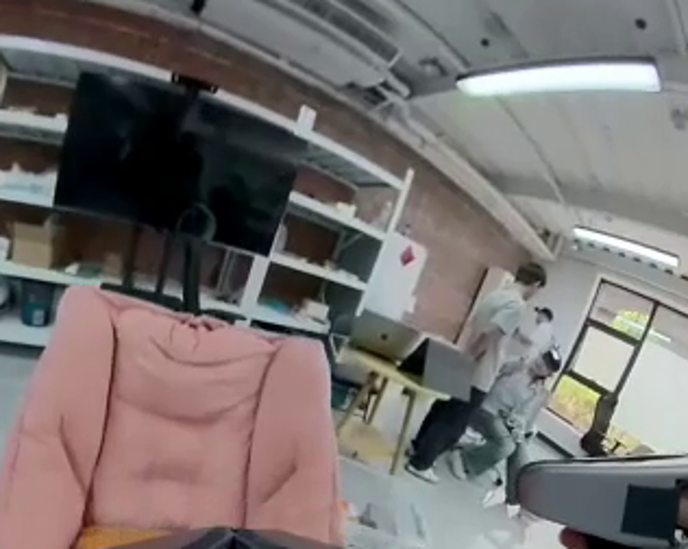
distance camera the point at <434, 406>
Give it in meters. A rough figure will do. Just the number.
2.2
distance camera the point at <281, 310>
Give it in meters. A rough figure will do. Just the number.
2.5
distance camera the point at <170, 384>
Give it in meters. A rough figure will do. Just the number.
0.6
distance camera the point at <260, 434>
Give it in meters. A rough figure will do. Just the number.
0.6
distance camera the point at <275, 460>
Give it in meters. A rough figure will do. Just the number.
0.6
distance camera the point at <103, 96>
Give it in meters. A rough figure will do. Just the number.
1.3
